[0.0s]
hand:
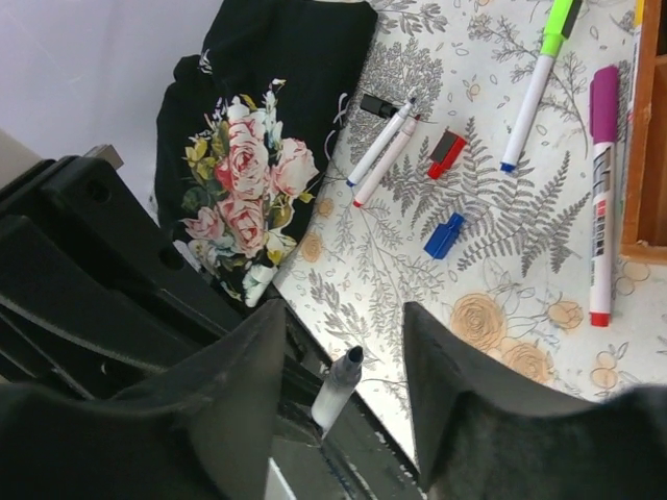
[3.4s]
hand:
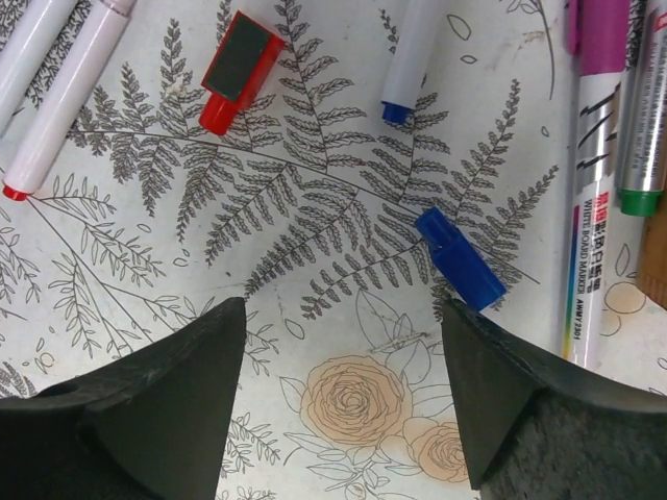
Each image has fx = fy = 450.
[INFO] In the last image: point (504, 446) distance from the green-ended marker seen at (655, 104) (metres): 0.099
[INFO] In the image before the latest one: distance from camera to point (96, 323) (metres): 0.140
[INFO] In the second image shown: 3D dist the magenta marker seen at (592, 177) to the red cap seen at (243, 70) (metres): 0.103
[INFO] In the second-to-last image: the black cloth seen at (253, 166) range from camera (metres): 0.435
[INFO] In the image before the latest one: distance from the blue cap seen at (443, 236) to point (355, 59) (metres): 0.173
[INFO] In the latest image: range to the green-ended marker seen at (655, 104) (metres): 0.118
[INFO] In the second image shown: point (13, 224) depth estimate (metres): 0.163
